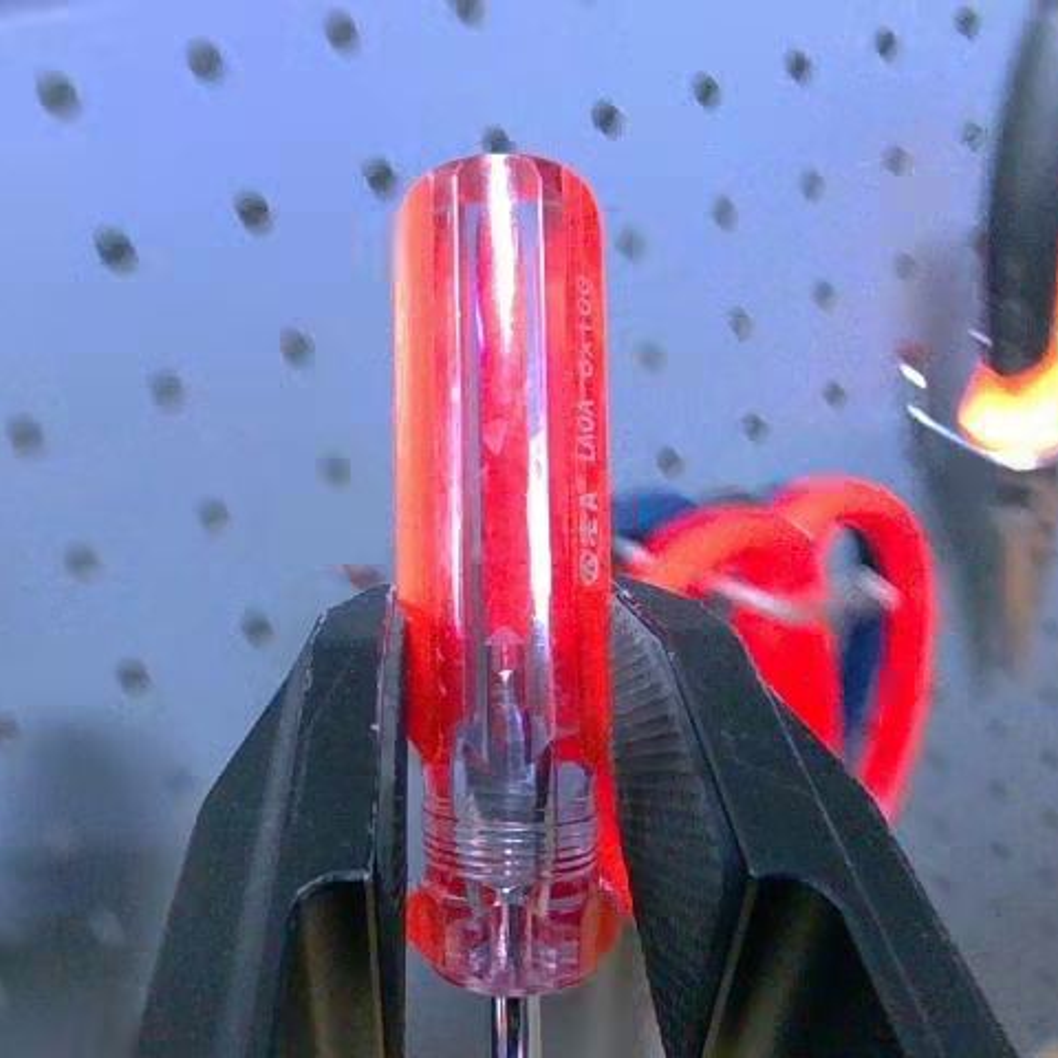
Check whether the red-handled screwdriver measures more than 0.039 m from side to side.
a: No
b: Yes
Answer: a
I need the length of the red-handled screwdriver.
a: 0.328 m
b: 0.090 m
c: 0.172 m
d: 0.625 m
Answer: b
I want to know how far the red-handled screwdriver is from the camera.
a: 0.047 m
b: 0.091 m
c: 0.025 m
Answer: b
